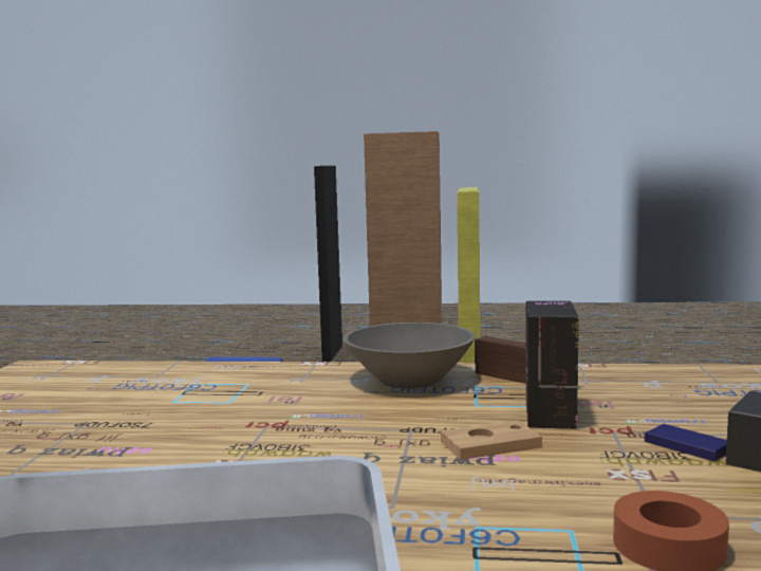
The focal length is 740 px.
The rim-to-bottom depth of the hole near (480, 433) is 0.2 in.
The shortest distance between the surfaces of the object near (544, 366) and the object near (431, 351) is 2.5 in.
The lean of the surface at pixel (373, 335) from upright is 32 degrees.
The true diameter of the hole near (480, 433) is 0.8 in.
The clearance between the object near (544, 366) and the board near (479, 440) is 0.4 in.
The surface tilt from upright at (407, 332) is 32 degrees.
